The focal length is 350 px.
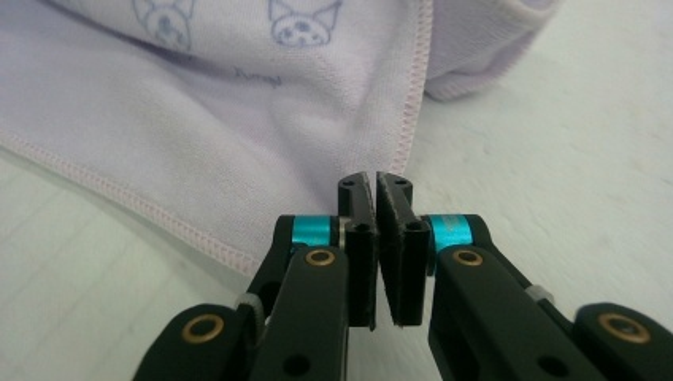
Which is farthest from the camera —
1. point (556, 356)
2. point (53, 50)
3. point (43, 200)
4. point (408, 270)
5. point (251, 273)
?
point (53, 50)

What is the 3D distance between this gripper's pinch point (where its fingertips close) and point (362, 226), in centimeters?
3.3

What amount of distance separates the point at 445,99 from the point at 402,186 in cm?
7.9

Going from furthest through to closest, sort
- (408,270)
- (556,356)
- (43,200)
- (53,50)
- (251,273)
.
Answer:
(53,50), (43,200), (251,273), (408,270), (556,356)

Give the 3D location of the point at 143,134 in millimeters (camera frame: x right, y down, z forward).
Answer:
(-71, -21, 127)

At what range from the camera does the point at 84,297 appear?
11.1 cm

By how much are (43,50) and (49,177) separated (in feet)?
0.253

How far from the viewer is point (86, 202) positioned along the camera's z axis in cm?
12.7

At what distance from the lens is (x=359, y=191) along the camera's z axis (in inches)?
3.66

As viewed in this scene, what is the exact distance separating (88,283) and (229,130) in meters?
0.070

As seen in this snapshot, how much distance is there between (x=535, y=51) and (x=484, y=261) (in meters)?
0.152

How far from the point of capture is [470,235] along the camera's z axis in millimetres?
79

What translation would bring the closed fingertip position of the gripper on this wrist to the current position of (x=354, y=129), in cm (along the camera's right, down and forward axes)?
(-0.2, -3.1, 1.5)

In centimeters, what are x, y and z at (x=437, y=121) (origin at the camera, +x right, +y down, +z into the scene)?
(4.4, -3.0, 14.9)

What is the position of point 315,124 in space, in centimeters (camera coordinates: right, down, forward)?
(-0.8, -2.6, 13.6)

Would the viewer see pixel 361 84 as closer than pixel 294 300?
No

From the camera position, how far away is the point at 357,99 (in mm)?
141

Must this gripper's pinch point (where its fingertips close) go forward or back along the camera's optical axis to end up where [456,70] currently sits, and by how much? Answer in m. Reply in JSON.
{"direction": "forward", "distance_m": 0.031}

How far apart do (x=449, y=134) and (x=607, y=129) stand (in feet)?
0.232

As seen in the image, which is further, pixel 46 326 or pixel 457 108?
pixel 457 108

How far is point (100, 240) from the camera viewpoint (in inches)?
4.73

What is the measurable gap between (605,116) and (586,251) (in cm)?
7.1

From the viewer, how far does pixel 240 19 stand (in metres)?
0.142

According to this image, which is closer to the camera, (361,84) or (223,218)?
(223,218)

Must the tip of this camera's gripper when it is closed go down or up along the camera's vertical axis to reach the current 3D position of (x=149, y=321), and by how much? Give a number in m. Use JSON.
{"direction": "down", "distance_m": 0.033}

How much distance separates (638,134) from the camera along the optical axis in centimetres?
14.9

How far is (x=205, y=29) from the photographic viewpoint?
14.4cm
